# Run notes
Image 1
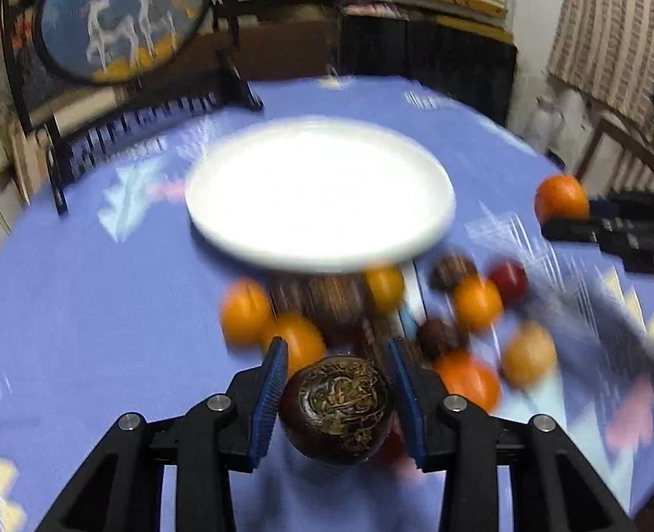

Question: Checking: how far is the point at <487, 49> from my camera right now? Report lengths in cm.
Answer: 105.9 cm.

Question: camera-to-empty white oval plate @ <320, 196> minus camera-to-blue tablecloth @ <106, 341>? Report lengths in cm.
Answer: 11.0 cm.

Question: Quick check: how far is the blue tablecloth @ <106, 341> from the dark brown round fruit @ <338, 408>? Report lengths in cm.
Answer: 19.7 cm.

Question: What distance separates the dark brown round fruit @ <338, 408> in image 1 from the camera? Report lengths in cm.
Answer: 8.8 cm.

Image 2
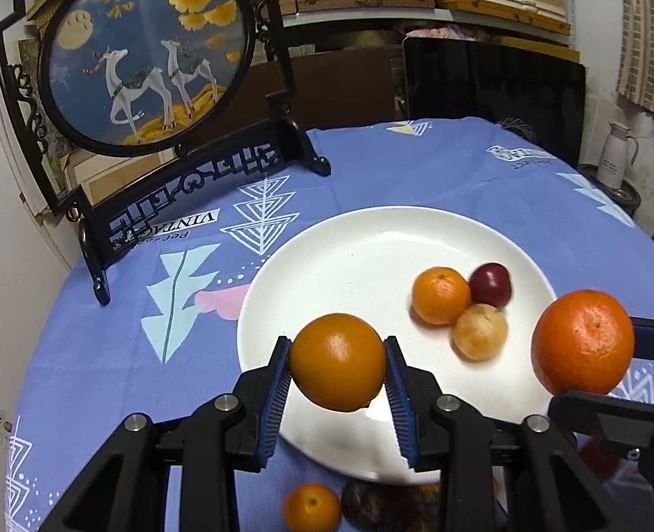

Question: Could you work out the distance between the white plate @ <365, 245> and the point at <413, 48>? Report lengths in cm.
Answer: 98.2 cm.

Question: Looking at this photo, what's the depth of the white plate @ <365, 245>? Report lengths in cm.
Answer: 30.4 cm.

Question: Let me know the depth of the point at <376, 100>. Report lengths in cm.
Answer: 104.3 cm.

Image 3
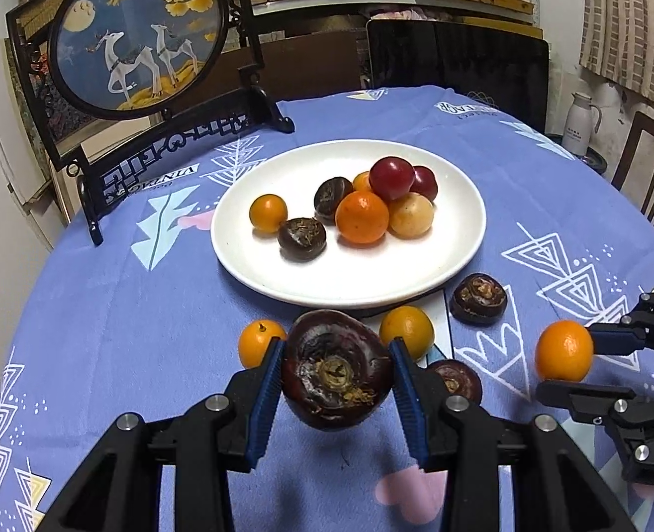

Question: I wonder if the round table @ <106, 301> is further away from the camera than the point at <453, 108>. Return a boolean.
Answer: False

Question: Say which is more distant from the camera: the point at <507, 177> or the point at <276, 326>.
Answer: The point at <507, 177>.

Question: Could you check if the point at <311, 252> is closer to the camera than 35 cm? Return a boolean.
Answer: True

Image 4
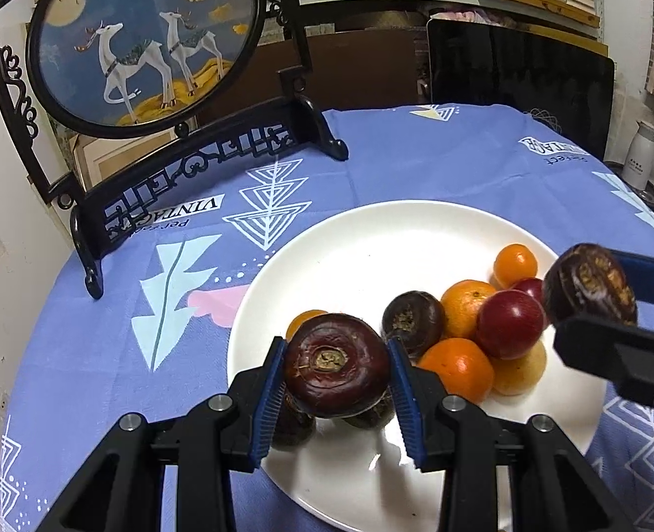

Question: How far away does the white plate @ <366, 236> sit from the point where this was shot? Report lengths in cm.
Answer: 26.0 cm.

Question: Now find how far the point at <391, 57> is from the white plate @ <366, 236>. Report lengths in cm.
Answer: 97.5 cm.

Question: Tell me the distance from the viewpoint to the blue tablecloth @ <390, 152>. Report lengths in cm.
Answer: 40.7 cm.

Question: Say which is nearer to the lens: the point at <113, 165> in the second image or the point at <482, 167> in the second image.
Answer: The point at <482, 167> in the second image.

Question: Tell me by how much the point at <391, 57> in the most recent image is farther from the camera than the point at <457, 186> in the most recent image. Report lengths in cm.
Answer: 56.2 cm.

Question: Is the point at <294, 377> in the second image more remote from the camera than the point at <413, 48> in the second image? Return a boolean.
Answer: False

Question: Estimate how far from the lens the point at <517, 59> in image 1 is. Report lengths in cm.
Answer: 111.2 cm.

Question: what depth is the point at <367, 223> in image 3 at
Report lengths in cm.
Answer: 24.1 cm.

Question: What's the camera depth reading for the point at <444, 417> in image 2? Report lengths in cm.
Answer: 7.0 cm.

